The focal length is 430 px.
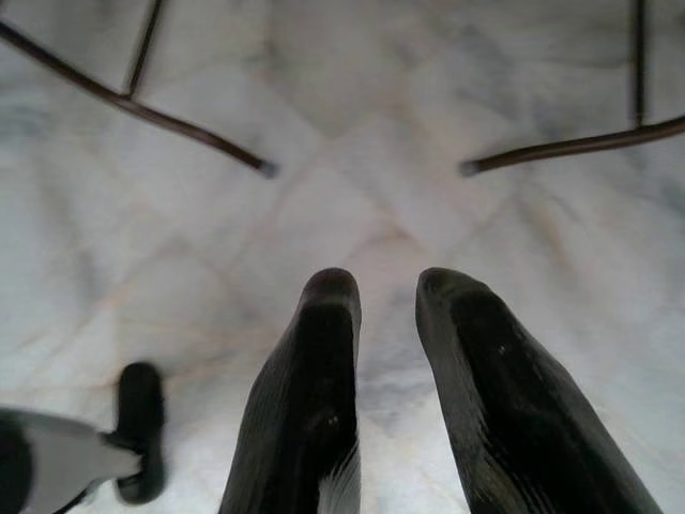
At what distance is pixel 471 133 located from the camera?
2.661 feet

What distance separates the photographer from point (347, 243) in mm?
719

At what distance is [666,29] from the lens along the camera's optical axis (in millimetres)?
849

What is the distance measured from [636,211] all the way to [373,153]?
496 mm

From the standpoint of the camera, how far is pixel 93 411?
0.657 metres

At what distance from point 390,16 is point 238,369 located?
730 mm

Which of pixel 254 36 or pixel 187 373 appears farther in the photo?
pixel 254 36

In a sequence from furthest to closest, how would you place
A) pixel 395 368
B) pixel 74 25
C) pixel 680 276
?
pixel 74 25 > pixel 680 276 > pixel 395 368

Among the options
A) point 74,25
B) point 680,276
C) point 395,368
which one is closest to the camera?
point 395,368

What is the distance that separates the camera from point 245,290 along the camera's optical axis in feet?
2.279

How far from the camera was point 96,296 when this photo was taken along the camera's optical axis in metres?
0.707

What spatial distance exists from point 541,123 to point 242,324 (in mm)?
663

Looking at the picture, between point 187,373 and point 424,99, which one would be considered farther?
point 424,99

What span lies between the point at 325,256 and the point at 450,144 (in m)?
0.324

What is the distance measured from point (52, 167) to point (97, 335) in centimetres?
35.3

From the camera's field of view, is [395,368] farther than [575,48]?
No

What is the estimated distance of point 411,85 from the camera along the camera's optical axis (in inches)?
32.67

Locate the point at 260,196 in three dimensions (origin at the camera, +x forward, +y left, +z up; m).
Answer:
(0.754, 0.142, 0.105)

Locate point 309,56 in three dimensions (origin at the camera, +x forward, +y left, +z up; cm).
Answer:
(84.5, 6.4, 39.5)

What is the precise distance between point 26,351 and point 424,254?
65.9 cm

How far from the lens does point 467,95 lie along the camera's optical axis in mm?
827

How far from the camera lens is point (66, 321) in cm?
69.7

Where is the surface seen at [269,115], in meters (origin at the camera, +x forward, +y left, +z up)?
(0.816, 0.139, 0.268)
